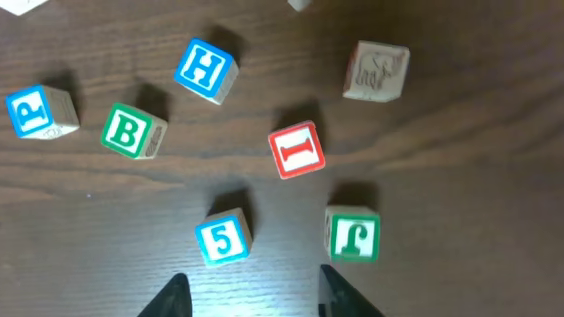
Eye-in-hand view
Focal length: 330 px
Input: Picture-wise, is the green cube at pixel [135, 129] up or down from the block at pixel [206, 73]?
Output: down
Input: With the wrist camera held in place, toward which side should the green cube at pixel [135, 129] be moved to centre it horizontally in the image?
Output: right
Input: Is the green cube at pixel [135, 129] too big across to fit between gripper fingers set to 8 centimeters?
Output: nope
